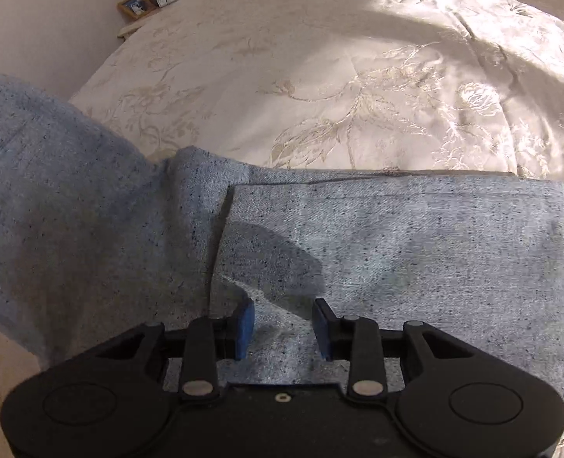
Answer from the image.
(1) How much distance separates the camera from the pants at pixel 412,243? Answer in a sentence.
Solution: Relative to the camera, the pants at pixel 412,243 sit at a depth of 171 millimeters.
(2) Quick one: how much further out is pixel 149,181 than pixel 326,271? Tell me briefly.
Solution: Relative to pixel 326,271, pixel 149,181 is further back by 68 millimeters.
(3) What distance is there between pixel 326,271 and the pants at pixel 412,243? Answer in a sentence.
Solution: In the real scene, pixel 326,271 and the pants at pixel 412,243 are separated by 58 millimeters, point to point.
(4) Pixel 362,82 or pixel 522,310: which one is farther away from the camera? Answer in a sentence.
Solution: Of pixel 362,82 and pixel 522,310, the more distant from the viewpoint is pixel 362,82.
(5) What's the distance to pixel 398,429 from the camera position? Answer in a sentence.
Solution: From where the picture was taken, pixel 398,429 is about 42 millimeters away.
(6) Which is farther out, pixel 454,327 or pixel 281,394? Answer in a sentence.
Solution: Between pixel 281,394 and pixel 454,327, the one that lies farther from the camera is pixel 454,327.
(7) Please estimate how far pixel 281,394 lies from pixel 454,327. Tell me briefly.
Solution: Pixel 281,394 and pixel 454,327 sit about 149 millimeters from each other.
(8) Estimate the distance that separates pixel 522,310 and pixel 362,82. Tell me briefly.
Solution: As the crow flies, pixel 522,310 to pixel 362,82 is 269 millimeters.
